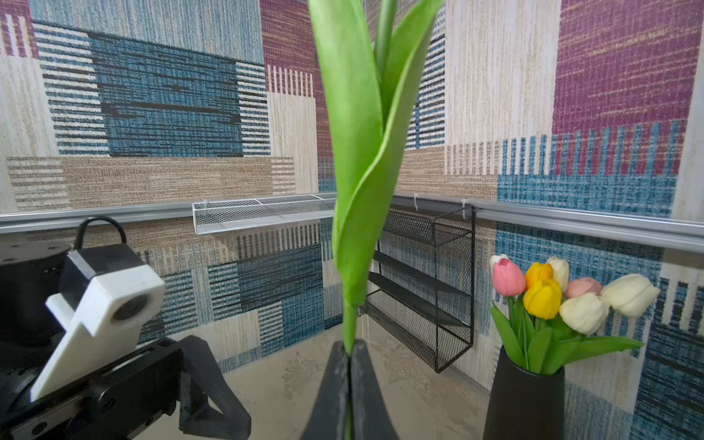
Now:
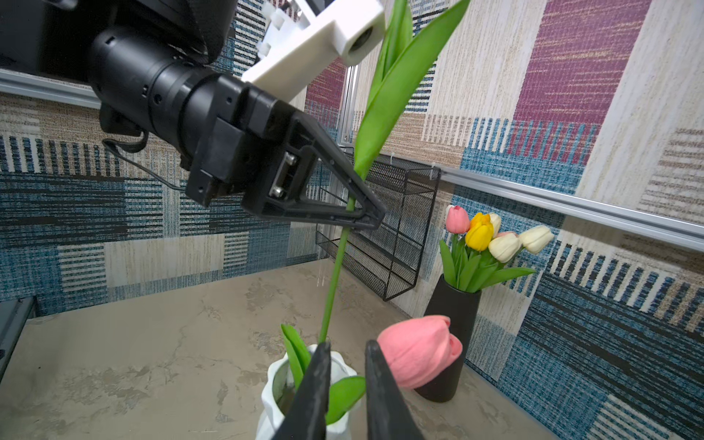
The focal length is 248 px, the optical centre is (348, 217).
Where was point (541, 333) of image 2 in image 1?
[673, 411]
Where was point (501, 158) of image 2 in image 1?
[548, 180]
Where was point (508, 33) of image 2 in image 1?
[521, 41]
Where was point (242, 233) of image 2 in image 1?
[274, 305]
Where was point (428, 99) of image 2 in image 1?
[443, 130]
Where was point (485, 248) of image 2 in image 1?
[555, 314]
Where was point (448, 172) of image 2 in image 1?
[484, 208]
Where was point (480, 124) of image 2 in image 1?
[511, 146]
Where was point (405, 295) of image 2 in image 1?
[462, 357]
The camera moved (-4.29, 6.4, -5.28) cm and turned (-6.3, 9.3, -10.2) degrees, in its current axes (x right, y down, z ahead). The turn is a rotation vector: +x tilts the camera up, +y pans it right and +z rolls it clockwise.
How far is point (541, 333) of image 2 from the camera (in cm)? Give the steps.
Match in image 1: (673, 411)
Lens distortion: small, but non-square pixels can throw off triangulation
Depth ≈ 48.6 cm
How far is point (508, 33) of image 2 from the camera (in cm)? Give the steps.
Match in image 1: (521, 41)
Lens distortion: small, but non-square pixels can throw off triangulation
Depth ≈ 48.4 cm
